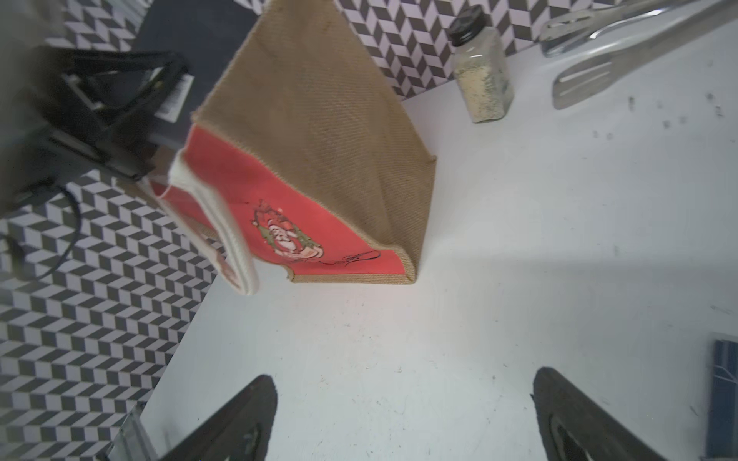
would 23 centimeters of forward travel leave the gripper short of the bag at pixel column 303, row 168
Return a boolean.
False
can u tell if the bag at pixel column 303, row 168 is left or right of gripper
Left
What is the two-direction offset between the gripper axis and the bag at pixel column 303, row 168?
5.9 centimeters to the left, 4.4 centimeters up
